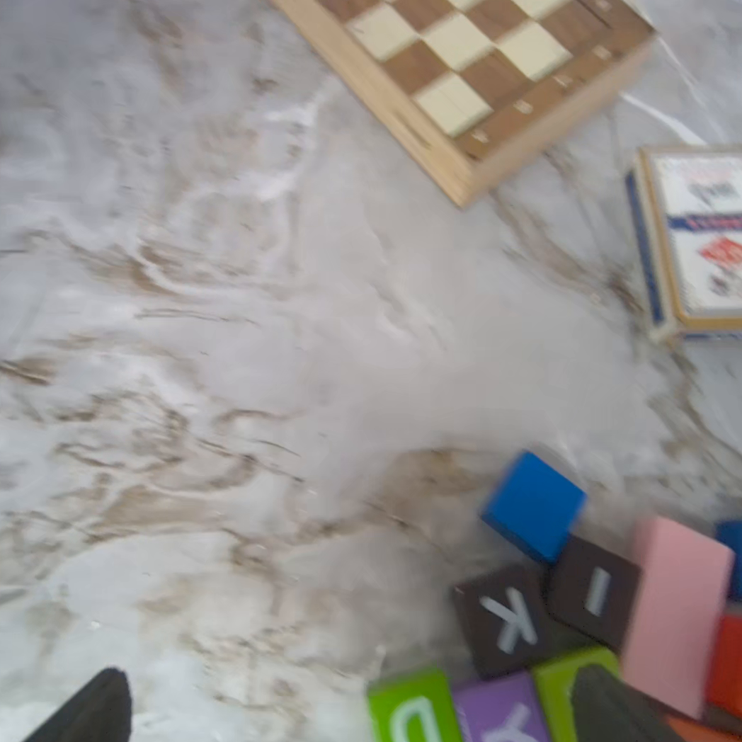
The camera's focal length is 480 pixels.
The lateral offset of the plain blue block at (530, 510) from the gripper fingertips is 6.8 centimetres right.
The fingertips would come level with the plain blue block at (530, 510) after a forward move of 9.0 centimetres.
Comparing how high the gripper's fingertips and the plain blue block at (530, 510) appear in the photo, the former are lower.
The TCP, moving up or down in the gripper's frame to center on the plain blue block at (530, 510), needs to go 2.4 centimetres down.
